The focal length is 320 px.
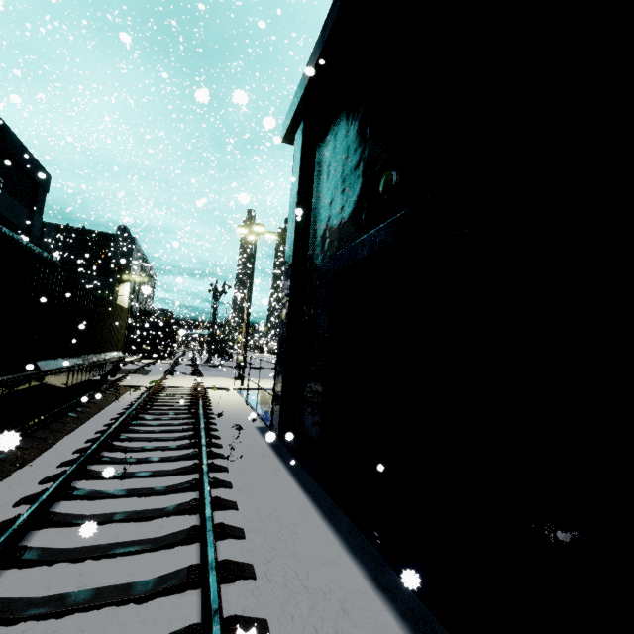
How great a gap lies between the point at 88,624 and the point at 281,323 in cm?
783

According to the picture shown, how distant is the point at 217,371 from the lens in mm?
31250

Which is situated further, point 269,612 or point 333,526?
point 333,526

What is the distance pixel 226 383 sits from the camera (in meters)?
20.1

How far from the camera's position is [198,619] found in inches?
112

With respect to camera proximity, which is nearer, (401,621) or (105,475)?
(401,621)

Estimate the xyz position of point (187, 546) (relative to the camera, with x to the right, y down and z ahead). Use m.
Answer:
(-1.58, 2.79, 3.86)

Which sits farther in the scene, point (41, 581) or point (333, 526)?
point (333, 526)

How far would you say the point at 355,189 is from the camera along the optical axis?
723 cm

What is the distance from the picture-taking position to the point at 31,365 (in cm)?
722

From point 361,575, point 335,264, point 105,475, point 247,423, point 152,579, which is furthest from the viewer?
point 247,423

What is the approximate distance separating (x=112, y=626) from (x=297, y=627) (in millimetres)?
1609

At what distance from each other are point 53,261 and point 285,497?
1718cm

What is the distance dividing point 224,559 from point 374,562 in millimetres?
1887

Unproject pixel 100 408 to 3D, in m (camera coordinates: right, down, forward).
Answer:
(-7.76, 3.29, 11.37)

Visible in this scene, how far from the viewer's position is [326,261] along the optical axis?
844 centimetres

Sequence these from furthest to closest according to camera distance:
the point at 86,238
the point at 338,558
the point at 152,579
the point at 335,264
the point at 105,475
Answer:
the point at 86,238
the point at 335,264
the point at 105,475
the point at 338,558
the point at 152,579

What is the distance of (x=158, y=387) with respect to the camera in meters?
16.1

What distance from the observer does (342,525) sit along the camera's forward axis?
15.7ft

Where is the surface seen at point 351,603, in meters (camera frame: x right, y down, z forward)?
(0.36, 3.00, 3.31)

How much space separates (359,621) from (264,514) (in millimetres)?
2160

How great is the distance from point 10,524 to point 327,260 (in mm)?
7272

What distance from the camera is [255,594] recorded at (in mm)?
3188
